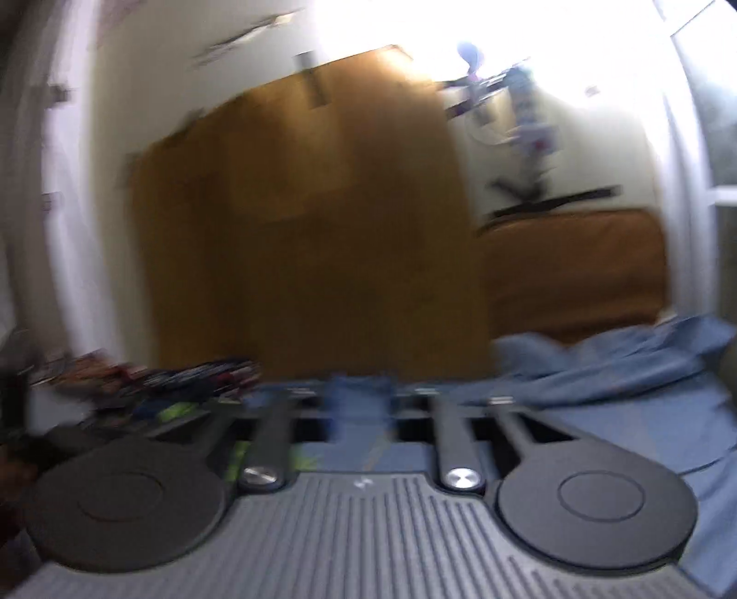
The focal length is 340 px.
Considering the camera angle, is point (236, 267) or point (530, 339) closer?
point (530, 339)

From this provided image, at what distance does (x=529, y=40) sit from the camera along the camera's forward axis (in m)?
0.43

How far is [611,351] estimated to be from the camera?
0.46m

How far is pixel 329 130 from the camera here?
56.8 cm

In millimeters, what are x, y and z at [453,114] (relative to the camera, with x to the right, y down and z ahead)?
(137, -336, 503)

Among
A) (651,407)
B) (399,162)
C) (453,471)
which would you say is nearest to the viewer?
(453,471)

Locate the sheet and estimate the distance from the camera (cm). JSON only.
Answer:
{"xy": [645, 405], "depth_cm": 38.1}

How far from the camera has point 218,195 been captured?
667 millimetres

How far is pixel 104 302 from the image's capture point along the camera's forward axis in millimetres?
860

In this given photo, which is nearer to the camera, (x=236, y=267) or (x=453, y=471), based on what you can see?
(x=453, y=471)

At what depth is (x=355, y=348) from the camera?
23.96 inches

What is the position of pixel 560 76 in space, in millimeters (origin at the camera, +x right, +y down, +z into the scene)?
(327, -413, 429)

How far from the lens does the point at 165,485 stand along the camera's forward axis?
0.162ft

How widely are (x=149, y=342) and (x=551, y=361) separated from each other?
974 mm

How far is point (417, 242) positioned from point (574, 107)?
375 millimetres

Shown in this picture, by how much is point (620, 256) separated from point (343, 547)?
1.902 feet

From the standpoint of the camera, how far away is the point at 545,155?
1.507 feet

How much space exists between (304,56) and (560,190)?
55.7 centimetres
